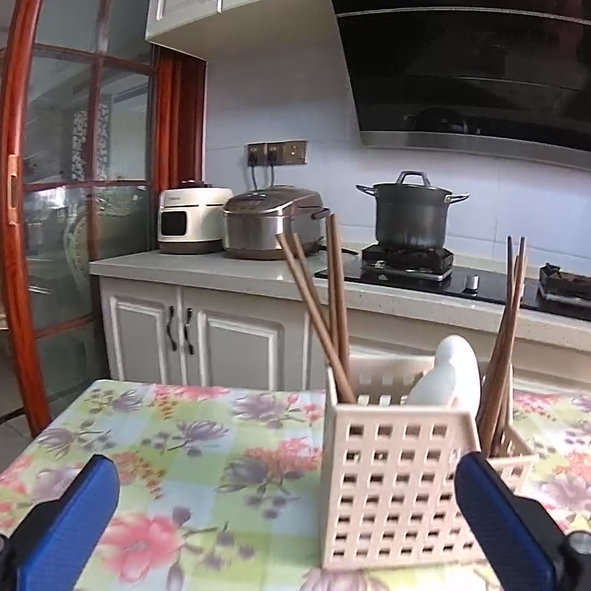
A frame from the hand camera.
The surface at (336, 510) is 71 mm above the table.
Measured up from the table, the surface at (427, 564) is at 0 mm.
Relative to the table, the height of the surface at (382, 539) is 39 mm.
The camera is 258 mm above the table.
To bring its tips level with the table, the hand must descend 181 mm.
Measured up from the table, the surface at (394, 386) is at 127 mm.
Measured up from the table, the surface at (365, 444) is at 125 mm.
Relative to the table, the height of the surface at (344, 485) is 93 mm.
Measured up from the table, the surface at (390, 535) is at 42 mm.
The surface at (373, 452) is 119 mm above the table.
